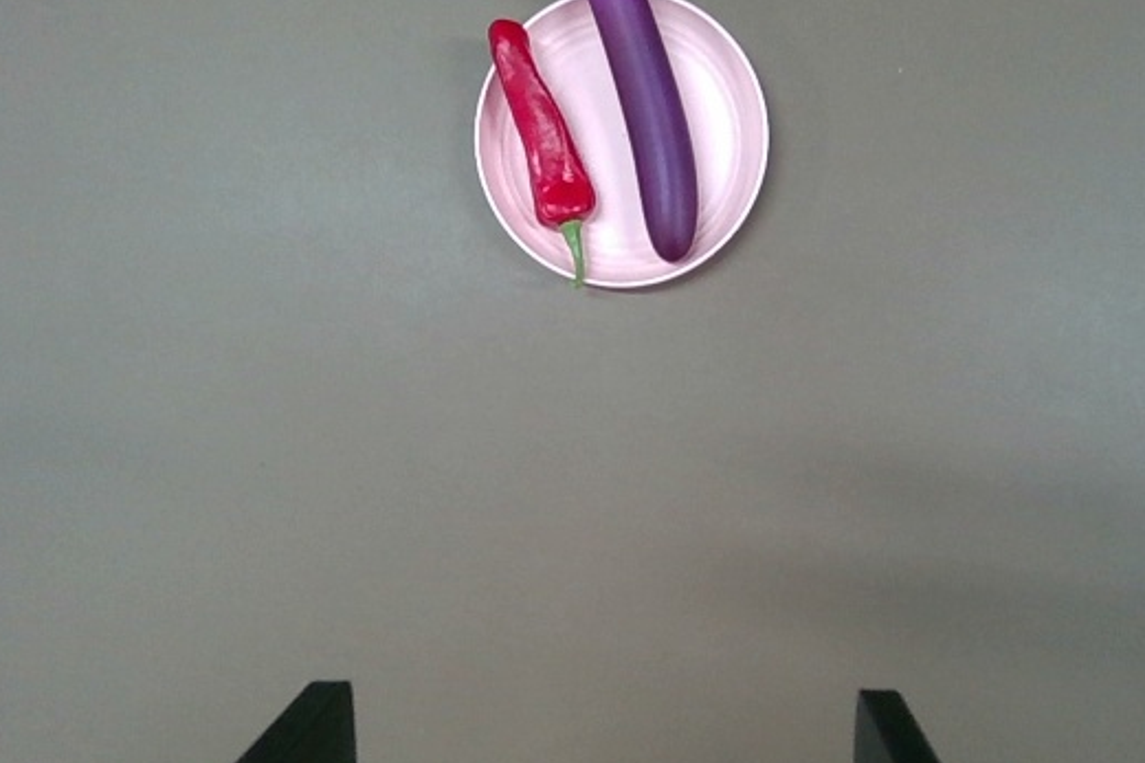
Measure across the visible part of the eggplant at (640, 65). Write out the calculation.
True span ≈ 3.7 cm
Edge pixels: (611, 74), (666, 59)
Apparent span = √((666 - 611)² + (74 - 59)²) = 57 px
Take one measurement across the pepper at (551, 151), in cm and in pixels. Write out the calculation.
True span ≈ 16.2 cm
Edge pixels: (515, 22), (584, 267)
Apparent span = √((584 - 515)² + (267 - 22)²) = 255 px
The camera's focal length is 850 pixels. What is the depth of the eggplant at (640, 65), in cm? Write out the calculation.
Distance = focal length × true span / apparent span = 850 × 3.7 / 57 = 55.2 cm
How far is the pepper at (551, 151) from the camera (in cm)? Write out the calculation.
Distance = focal length × true span / apparent span = 850 × 16.2 / 255 = 54.0 cm
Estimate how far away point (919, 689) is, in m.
0.632
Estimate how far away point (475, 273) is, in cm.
61.2
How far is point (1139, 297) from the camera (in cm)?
60.3
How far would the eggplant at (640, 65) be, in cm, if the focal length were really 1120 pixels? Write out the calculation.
Distance = focal length × true span / apparent span = 1120 × 3.7 / 57 = 72.7 cm
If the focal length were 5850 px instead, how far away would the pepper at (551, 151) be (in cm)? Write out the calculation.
Distance = focal length × true span / apparent span = 5850 × 16.2 / 255 = 371.6 cm
